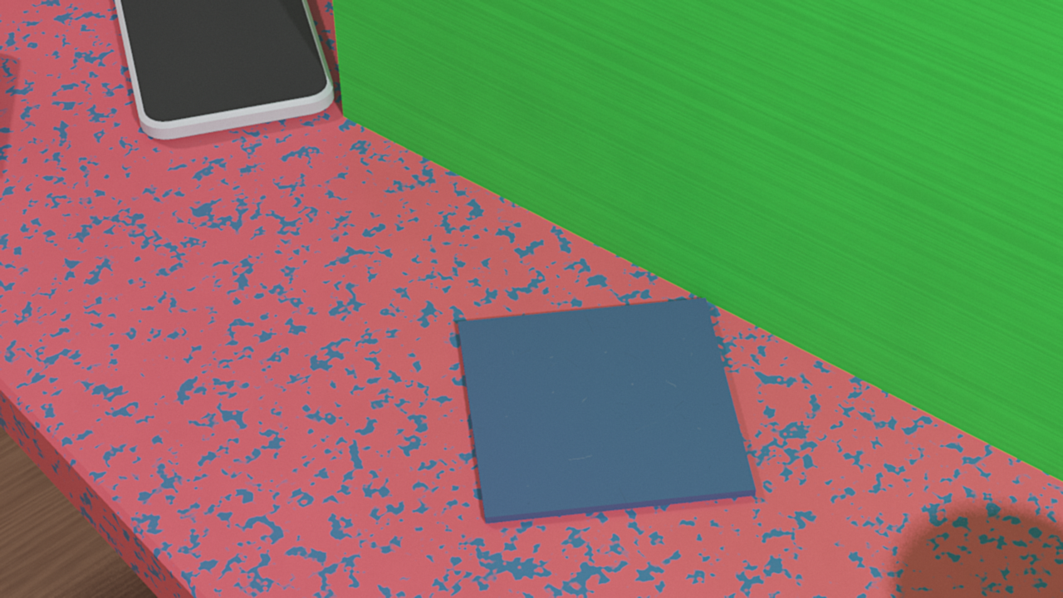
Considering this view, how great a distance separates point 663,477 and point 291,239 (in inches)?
6.51

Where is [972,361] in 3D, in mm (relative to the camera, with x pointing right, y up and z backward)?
(134, -19, -615)

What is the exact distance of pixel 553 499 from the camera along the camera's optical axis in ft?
2.016

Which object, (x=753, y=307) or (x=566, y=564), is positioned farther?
(x=753, y=307)

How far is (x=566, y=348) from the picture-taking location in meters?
0.659

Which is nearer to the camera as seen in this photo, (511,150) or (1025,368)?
(1025,368)

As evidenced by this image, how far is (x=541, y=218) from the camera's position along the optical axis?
0.707 meters

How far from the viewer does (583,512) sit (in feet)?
2.015

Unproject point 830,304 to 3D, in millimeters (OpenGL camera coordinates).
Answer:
(95, -2, -640)

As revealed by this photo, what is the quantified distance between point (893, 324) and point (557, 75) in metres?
0.134

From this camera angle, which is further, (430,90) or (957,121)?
(430,90)

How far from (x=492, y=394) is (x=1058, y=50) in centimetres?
21.3

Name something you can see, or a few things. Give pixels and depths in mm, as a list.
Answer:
- tile (601, 411): 639 mm

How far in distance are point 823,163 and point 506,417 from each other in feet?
0.417

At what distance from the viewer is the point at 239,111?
2.418ft

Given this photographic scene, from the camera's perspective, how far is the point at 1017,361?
1.979 ft

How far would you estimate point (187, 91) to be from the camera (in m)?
0.744

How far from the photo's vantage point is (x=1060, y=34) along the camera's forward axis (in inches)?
20.60
